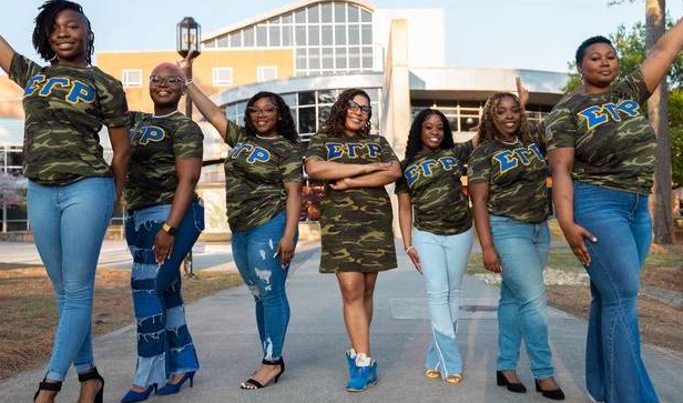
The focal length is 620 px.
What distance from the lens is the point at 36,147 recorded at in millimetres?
3014

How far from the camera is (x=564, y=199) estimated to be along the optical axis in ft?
10.5

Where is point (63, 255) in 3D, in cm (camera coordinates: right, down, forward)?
(-137, 27, 304)

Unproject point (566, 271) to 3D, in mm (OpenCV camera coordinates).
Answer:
(4391, 1365, 12015)

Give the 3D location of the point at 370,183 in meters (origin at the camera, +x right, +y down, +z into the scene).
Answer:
(0.19, -0.11, 3.90)

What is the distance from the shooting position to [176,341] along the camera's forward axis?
3.87 metres

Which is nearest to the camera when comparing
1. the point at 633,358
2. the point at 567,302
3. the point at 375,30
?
the point at 633,358

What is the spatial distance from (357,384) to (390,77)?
2511cm

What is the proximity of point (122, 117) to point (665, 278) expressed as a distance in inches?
426

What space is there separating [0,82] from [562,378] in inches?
2630

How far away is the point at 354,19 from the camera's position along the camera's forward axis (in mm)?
53412

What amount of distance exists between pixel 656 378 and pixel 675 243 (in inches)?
693

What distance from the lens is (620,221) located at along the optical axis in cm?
312

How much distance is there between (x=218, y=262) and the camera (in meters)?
15.3

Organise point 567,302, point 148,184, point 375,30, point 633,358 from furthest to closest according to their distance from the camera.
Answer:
point 375,30
point 567,302
point 148,184
point 633,358

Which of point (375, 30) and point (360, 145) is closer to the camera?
point (360, 145)

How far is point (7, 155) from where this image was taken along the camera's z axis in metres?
41.7

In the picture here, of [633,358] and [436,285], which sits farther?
[436,285]

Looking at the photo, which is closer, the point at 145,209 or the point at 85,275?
the point at 85,275

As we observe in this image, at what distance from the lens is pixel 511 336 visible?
3.88 meters

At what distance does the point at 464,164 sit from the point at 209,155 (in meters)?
30.7

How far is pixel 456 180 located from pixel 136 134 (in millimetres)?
2088

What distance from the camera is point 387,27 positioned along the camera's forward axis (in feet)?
166
